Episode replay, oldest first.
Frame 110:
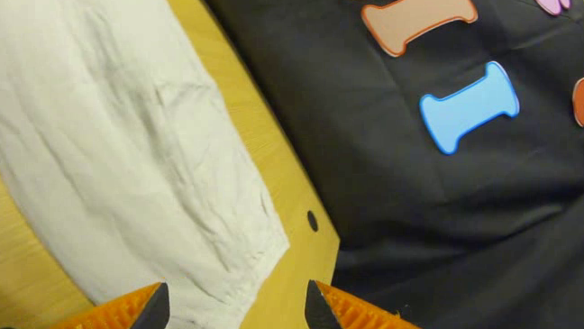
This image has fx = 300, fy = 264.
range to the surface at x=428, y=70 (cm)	55.6
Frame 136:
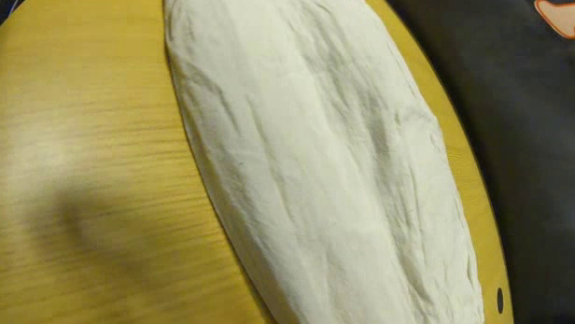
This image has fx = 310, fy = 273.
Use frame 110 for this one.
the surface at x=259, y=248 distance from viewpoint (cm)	36.2
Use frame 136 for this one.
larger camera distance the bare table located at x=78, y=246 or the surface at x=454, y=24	surface at x=454, y=24
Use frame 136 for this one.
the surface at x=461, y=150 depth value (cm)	45.5
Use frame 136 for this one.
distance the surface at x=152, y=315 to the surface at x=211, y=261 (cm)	3.8
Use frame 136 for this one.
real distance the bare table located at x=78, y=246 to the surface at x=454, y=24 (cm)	69.6
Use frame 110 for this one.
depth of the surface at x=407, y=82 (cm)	57.7
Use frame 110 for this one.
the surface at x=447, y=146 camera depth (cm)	61.6
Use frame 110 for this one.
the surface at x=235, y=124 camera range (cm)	48.2
